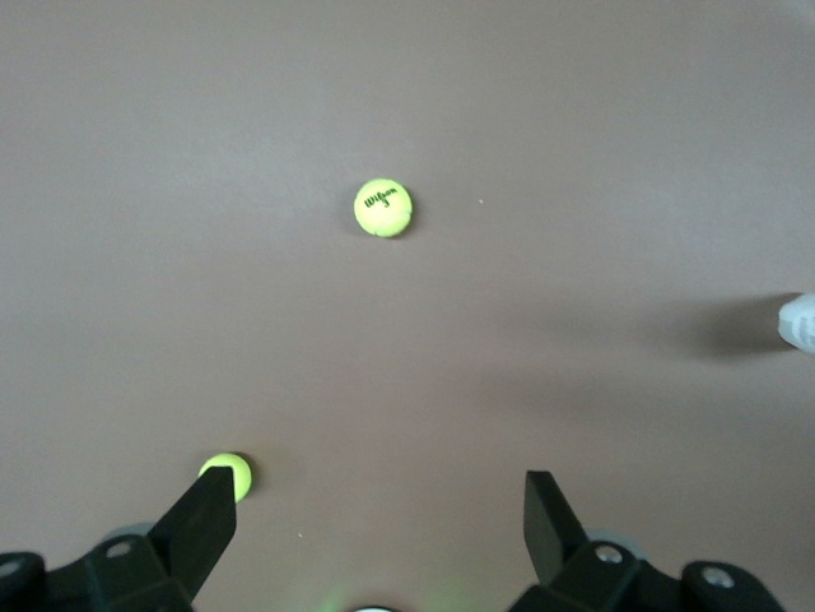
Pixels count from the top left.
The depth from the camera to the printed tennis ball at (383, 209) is 58.0 centimeters.
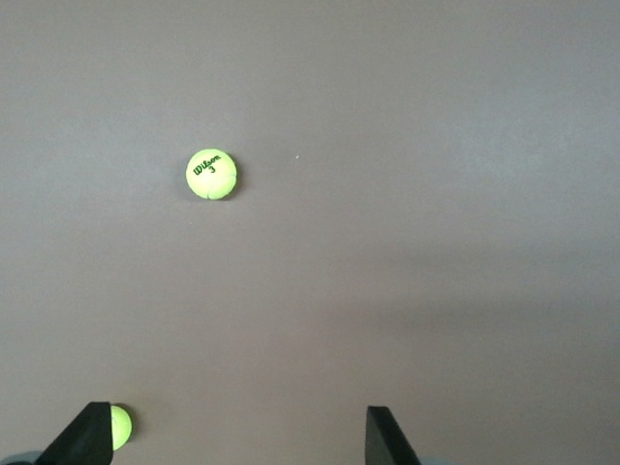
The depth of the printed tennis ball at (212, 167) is 57.9 centimeters.
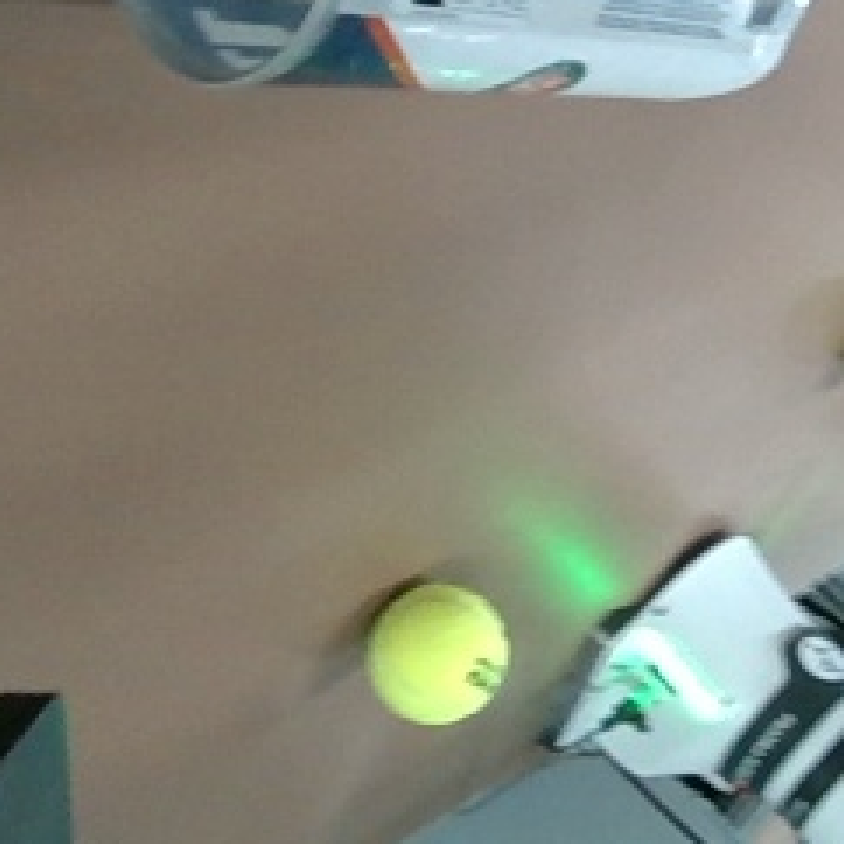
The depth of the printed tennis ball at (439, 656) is 64.2 centimeters.
